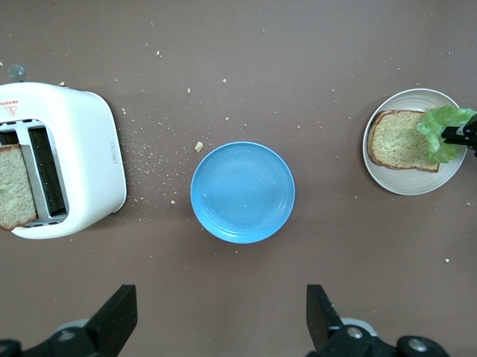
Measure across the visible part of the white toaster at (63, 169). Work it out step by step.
Real span ≈ 21.0 cm
Endpoints: (51, 85), (73, 233)
Apparent span = √((73 − 51)² + (233 − 85)²) = 150 px
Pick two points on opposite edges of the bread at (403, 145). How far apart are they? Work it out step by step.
Real span ≈ 10.9 cm
Endpoints: (403, 110), (403, 169)
Apparent span = 169 − 110 = 59 px
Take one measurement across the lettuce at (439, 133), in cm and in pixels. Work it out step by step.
Real span ≈ 9.4 cm
Endpoints: (428, 158), (452, 107)
Apparent span = √((452 − 428)² + (158 − 107)²) = 56 px
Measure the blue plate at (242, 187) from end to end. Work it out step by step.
Real span ≈ 19.8 cm
Endpoints: (206, 228), (278, 156)
Apparent span = √((278 − 206)² + (228 − 156)²) = 102 px
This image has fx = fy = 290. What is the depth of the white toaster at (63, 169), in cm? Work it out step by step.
Depth = focal length × real span / apparent span = 290 × 21.0 / 150 = 40.6 cm
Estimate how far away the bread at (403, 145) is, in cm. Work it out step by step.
Depth = focal length × real span / apparent span = 290 × 10.9 / 59 = 53.6 cm
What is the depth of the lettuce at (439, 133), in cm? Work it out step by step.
Depth = focal length × real span / apparent span = 290 × 9.4 / 56 = 48.7 cm
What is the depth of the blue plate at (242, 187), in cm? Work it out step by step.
Depth = focal length × real span / apparent span = 290 × 19.8 / 102 = 56.3 cm
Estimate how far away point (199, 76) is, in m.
0.53
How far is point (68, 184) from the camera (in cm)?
40.1
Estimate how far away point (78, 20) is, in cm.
51.5
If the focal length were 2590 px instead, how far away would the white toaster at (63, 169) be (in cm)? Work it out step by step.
Depth = focal length × real span / apparent span = 2590 × 21.0 / 150 = 362.6 cm
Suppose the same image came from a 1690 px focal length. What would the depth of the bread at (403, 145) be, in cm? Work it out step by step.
Depth = focal length × real span / apparent span = 1690 × 10.9 / 59 = 312.2 cm
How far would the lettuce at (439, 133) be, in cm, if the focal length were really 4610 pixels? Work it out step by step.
Depth = focal length × real span / apparent span = 4610 × 9.4 / 56 = 773.8 cm
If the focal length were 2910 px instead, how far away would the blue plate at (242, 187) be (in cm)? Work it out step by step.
Depth = focal length × real span / apparent span = 2910 × 19.8 / 102 = 564.9 cm
